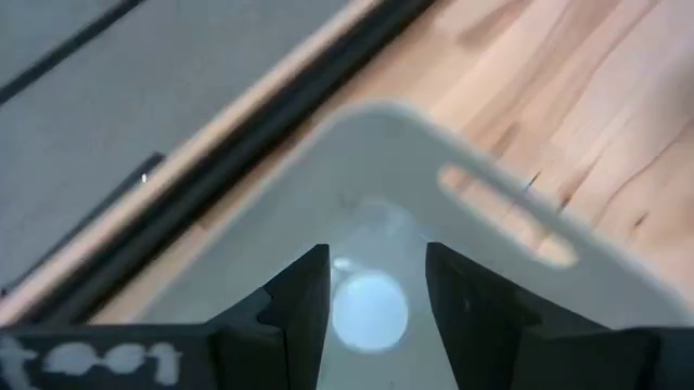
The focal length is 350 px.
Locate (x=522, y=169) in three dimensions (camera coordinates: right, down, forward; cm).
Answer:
(10.0, -1.7, 20.3)

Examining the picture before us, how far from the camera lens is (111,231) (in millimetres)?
185

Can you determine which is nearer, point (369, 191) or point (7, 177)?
point (369, 191)

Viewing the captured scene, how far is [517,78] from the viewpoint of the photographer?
225mm

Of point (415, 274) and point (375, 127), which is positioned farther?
point (375, 127)

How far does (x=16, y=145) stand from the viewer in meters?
1.028

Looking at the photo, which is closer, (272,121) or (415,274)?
(415,274)

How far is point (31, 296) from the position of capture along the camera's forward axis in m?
0.177

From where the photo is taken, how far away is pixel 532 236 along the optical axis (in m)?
0.189

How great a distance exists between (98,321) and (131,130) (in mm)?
1022

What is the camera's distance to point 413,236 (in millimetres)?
192

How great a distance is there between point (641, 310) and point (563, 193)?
68 mm

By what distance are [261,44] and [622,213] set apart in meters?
1.127

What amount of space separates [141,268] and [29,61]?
1.408 meters

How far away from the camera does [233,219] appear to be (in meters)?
0.200

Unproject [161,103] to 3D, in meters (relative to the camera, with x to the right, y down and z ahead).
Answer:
(-0.571, -0.289, 1.054)

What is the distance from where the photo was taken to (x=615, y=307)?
0.175 meters
